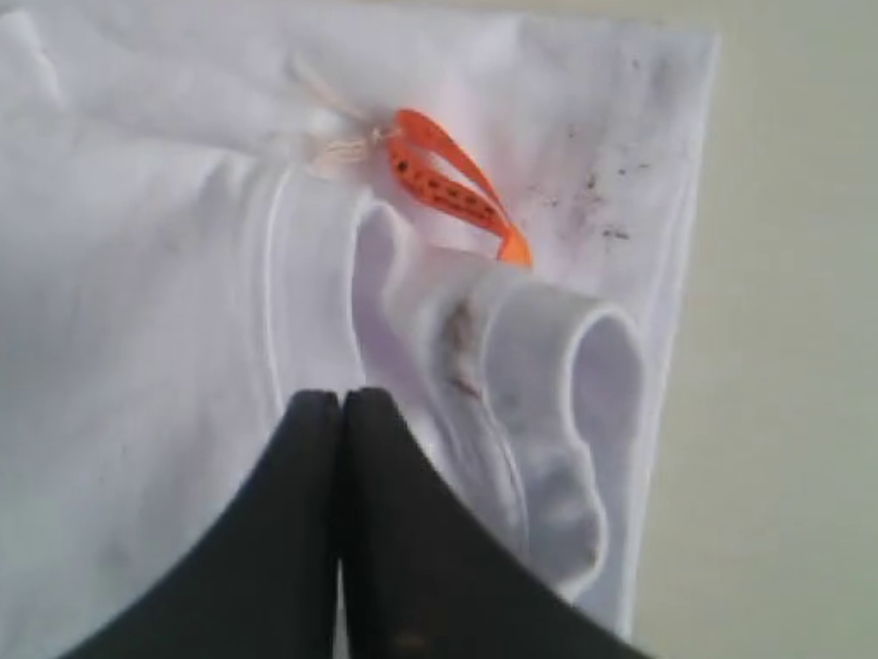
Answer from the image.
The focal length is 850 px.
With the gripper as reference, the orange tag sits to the right.
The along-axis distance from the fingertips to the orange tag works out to 9.9cm.
